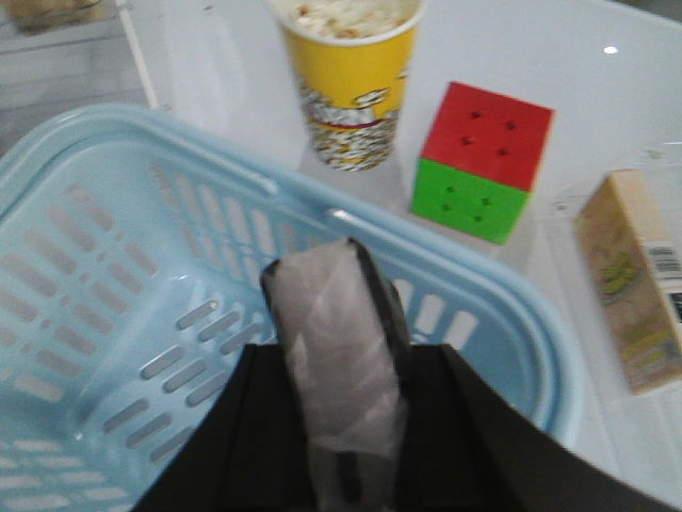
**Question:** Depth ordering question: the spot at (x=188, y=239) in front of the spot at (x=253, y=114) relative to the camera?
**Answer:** Yep.

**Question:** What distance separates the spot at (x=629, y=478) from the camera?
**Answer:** Approx. 38.9 cm.

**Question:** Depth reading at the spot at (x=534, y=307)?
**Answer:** Approx. 25.2 cm.

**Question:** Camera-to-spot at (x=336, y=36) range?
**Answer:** Approx. 37.7 cm.

